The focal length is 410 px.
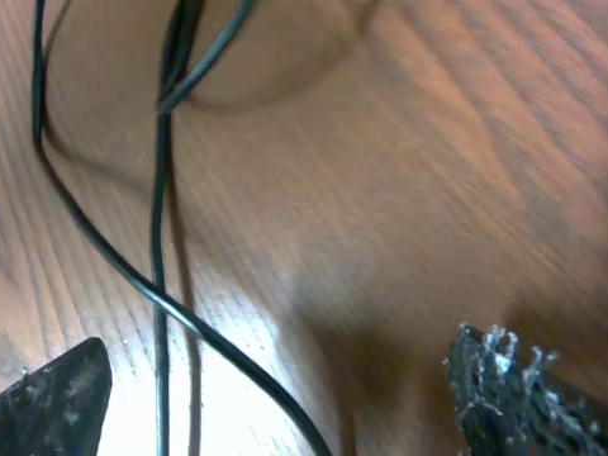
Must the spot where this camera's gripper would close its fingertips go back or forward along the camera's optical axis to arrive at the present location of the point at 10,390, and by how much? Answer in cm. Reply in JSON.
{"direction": "back", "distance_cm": 2.9}

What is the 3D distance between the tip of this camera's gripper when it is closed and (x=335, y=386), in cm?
5.4

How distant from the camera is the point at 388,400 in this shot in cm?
13.7

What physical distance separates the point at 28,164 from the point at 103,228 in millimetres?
60

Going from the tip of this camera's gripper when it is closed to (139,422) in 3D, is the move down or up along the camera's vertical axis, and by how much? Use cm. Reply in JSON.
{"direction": "down", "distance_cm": 4.0}

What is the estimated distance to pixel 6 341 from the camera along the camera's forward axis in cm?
17.1

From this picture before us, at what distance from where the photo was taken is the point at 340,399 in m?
0.140

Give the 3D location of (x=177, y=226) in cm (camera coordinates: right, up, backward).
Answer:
(-5.3, 0.1, -16.7)

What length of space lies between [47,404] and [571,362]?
0.141 meters

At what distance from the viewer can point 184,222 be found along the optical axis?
0.548 feet

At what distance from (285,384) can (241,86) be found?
0.402 feet

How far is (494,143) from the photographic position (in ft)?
0.493

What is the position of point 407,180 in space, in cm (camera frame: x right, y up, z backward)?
(3.7, 1.7, -15.3)

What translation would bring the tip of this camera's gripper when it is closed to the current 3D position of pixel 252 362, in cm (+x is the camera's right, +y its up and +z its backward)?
(-1.0, -1.5, -5.4)

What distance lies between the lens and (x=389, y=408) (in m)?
0.137

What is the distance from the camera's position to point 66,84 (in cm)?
19.8

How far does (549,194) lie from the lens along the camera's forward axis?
143 mm

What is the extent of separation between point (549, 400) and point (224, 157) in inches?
5.39

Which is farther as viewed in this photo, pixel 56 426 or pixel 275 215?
pixel 275 215

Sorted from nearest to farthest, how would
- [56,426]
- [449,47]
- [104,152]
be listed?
[56,426] → [449,47] → [104,152]

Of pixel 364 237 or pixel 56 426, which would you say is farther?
pixel 364 237

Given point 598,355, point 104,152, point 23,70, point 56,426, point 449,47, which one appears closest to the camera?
point 56,426

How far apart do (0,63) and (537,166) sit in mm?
266

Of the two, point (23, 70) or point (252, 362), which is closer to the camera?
point (252, 362)

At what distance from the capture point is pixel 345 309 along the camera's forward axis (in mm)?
147

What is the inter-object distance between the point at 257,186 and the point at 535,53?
112 millimetres

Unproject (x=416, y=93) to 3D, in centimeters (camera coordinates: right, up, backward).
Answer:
(4.2, 5.1, -16.0)
